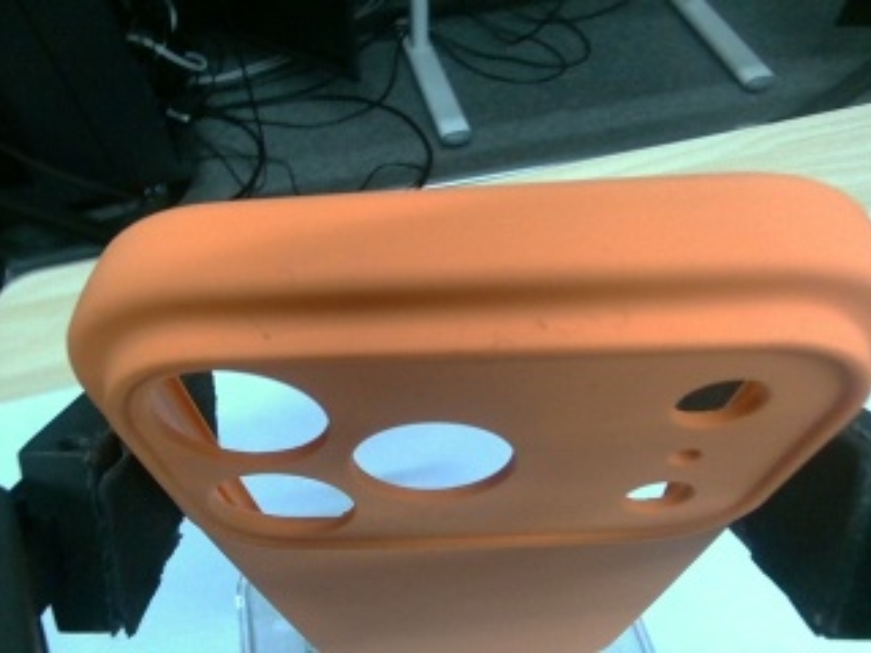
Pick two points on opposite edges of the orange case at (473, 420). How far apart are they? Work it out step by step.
Physical span ~ 7.0 cm
Edge pixels: (123, 439), (862, 401)
Apparent span = sqrt((862 - 123)**2 + (439 - 401)**2) = 740 px
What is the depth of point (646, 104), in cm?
140.7
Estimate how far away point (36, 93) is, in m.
1.046
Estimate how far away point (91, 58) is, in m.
1.045
